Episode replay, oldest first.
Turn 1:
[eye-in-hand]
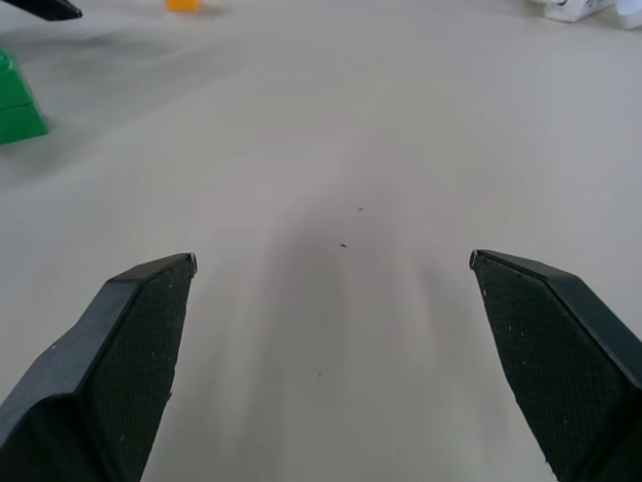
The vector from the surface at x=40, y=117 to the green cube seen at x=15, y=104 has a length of 13 millimeters.
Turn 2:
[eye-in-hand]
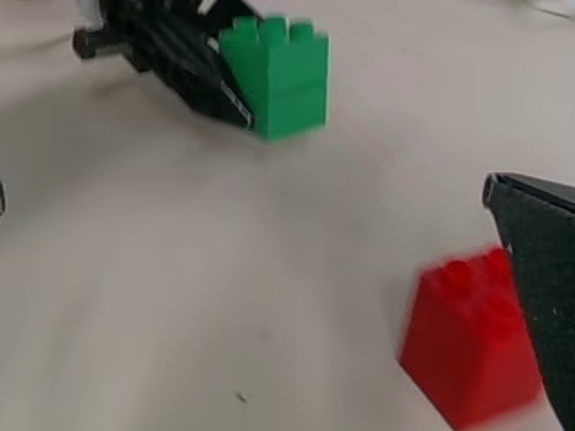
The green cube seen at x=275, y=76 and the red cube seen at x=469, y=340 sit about 150 millimeters from each other.
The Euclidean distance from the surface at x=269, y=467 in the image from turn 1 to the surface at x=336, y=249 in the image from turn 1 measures 89 millimeters.
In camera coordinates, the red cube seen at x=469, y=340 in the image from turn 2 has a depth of 205 millimeters.
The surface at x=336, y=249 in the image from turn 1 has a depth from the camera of 173 millimeters.
